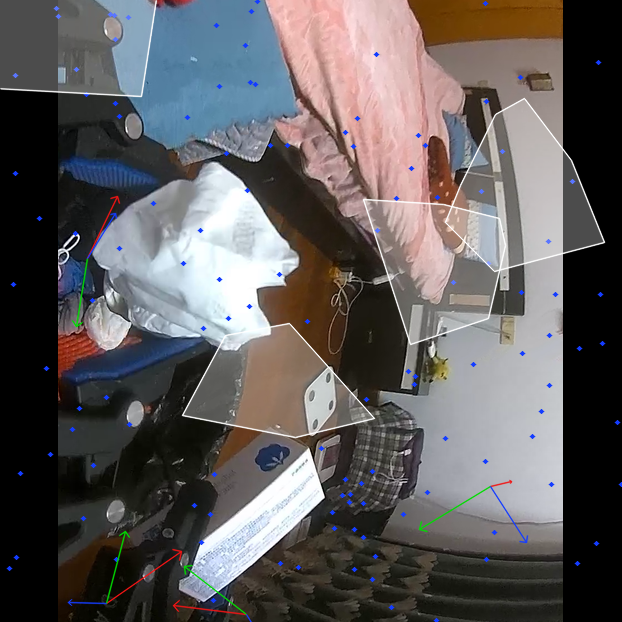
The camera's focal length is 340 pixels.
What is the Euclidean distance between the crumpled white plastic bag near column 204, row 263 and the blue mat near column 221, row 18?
42.1 centimeters
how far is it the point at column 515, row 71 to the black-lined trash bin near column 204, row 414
346.7 centimeters
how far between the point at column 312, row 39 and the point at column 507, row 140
220.3 centimeters
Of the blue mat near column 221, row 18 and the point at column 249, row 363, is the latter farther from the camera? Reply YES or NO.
YES
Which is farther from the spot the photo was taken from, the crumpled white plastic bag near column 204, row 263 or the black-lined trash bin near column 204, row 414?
the black-lined trash bin
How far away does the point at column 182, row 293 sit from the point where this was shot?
8.5 centimeters
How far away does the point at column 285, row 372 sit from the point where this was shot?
142.5 centimeters
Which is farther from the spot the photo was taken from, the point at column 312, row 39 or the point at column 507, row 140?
the point at column 507, row 140
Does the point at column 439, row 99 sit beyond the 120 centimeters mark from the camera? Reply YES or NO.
YES
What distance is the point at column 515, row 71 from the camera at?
211.0 centimeters
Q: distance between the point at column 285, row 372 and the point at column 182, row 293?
136.8 centimeters
